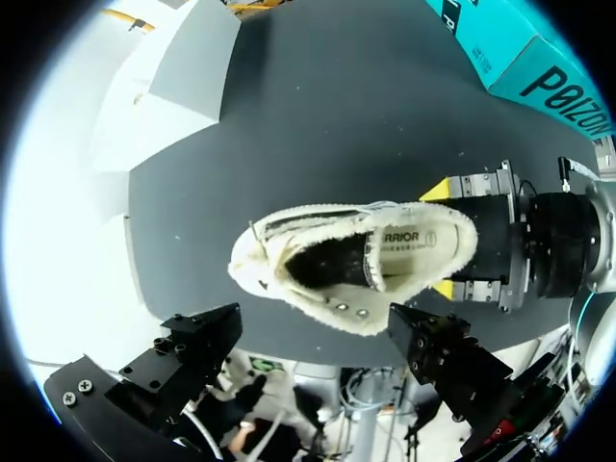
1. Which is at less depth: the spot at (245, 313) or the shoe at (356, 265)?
the shoe at (356, 265)
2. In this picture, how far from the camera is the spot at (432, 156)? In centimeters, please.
approx. 19.0 centimeters
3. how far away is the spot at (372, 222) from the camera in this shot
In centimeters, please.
approx. 14.4 centimeters
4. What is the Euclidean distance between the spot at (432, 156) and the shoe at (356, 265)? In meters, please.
approx. 0.156 meters
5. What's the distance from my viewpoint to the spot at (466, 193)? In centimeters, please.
approx. 14.4 centimeters
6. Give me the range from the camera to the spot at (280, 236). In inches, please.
approx. 6.6 inches
